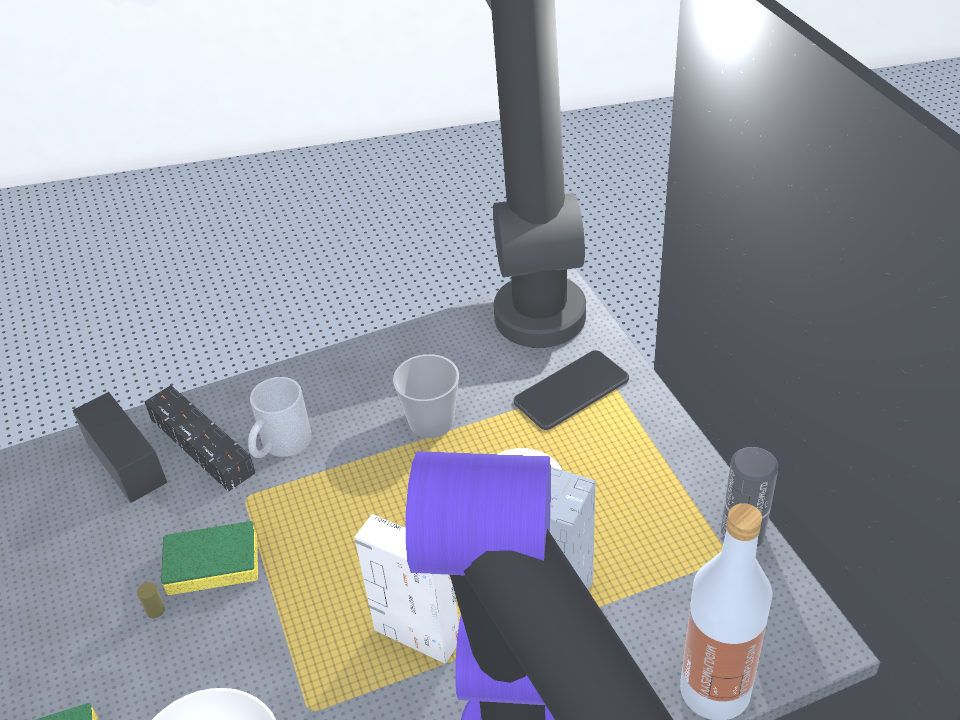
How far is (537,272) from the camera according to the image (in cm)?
156.8

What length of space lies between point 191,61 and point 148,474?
229.3cm

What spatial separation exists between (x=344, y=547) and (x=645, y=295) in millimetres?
1844

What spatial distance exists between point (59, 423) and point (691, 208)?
1849mm

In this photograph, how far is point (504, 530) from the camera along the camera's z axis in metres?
0.750

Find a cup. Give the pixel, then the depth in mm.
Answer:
(428,384), 1537 mm

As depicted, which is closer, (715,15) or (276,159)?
(715,15)

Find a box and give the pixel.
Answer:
[405, 594]

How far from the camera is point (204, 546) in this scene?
137.3 centimetres

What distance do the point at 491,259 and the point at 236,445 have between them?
183.5 centimetres

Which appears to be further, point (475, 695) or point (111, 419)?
point (111, 419)

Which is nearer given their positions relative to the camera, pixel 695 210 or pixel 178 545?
pixel 178 545

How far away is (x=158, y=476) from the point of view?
57.89 inches

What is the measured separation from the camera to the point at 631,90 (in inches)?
148.19

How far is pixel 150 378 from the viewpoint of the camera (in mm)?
2957

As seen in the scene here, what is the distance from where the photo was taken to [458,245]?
10.788ft

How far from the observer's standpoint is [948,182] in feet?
3.750

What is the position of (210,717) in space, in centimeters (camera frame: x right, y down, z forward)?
(-28.9, 38.3, 121.0)

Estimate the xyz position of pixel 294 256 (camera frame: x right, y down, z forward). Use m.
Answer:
(-0.540, -0.302, 3.294)
